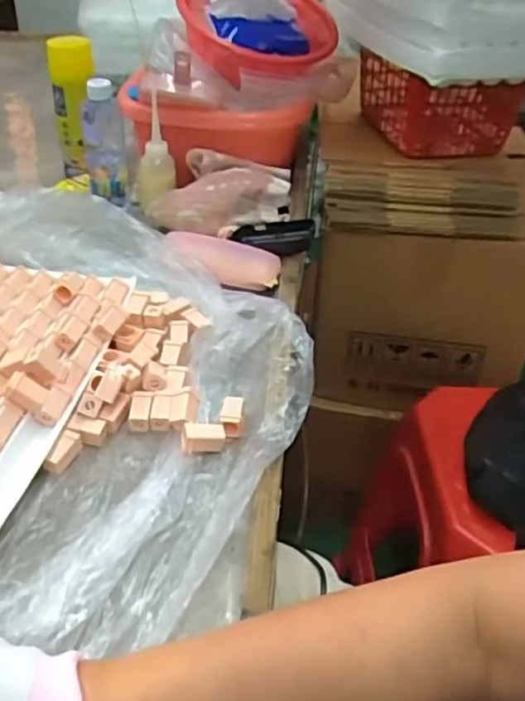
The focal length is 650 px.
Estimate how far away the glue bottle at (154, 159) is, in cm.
88.2
